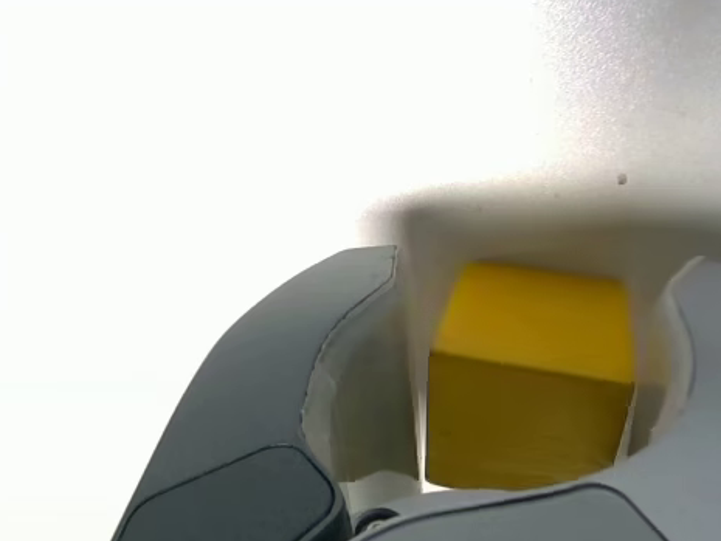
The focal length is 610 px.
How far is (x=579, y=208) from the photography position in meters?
0.134

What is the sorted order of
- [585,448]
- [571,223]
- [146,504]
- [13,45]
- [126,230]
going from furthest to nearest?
[126,230], [13,45], [571,223], [585,448], [146,504]

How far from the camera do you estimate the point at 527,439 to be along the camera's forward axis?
11.6 centimetres

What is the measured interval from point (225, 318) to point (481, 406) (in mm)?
97

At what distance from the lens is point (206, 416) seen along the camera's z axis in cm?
8.1

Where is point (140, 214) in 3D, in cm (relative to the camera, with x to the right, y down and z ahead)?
(-6.2, -1.6, 17.7)

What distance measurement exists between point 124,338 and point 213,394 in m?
0.136

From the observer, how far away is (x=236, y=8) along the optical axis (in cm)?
13.7

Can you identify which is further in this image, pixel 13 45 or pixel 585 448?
pixel 13 45

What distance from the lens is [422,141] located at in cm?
13.9

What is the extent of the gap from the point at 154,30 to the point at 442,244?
84mm

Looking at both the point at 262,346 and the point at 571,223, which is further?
the point at 571,223

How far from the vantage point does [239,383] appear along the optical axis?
0.086 metres

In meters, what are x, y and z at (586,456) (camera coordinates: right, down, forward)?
(0.044, 0.036, 0.113)

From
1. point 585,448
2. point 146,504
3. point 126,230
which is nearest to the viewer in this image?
point 146,504

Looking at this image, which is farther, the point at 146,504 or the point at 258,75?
the point at 258,75

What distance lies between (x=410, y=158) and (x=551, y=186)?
3.3 cm

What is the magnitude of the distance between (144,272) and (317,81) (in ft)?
0.280

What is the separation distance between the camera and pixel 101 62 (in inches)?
6.13

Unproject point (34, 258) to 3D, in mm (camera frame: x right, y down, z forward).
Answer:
(-104, -4, 201)

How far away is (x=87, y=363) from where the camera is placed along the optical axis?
0.726ft

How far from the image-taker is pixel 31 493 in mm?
287

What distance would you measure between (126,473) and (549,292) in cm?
19.9
